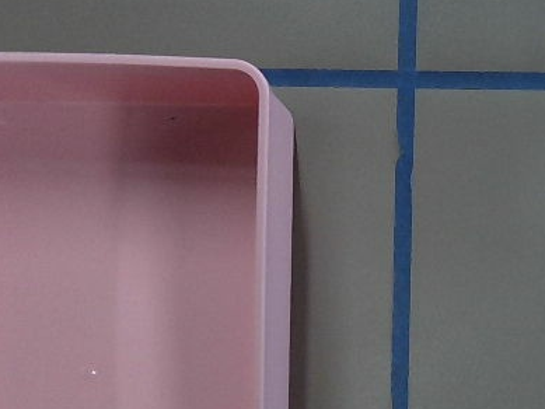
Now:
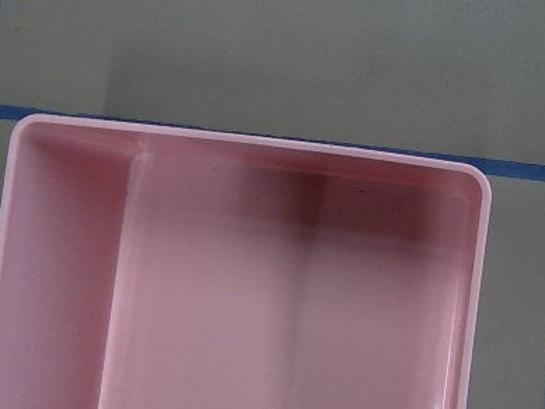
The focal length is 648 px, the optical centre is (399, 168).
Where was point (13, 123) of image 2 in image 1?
out of view
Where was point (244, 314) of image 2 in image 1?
[55, 267]
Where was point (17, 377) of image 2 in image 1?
out of view
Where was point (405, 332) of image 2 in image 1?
[235, 266]
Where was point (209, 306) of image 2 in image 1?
[14, 263]
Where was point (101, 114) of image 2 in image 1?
out of view
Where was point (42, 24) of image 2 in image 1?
out of view
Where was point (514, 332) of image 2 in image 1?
[353, 252]
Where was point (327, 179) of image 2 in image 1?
[131, 109]
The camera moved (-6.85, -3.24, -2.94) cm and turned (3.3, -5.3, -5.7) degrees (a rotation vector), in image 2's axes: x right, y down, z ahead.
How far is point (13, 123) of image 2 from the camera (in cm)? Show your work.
Match in image 1: out of view, so can't triangulate
Depth by eye ~ 44.0 cm
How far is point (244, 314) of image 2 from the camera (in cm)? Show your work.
Match in image 1: (55, 267)
Lens distortion: small
Corrected for the turn = (55, 267) rotated by (-3.3, 5.3, 5.7) degrees = (116, 270)
Shift in x = 116 - 244 = -128 px
Pixels from centre = 116 - 399 = -283 px
Depth = (focal length * move right - pixels from centre * move ahead) / shift = (648 * (-6.85) - (-283) * (-2.94)) / (-128) = (-4438.8 - 832.02) / (-128) = -5270.82 / (-128) = 41.2 cm
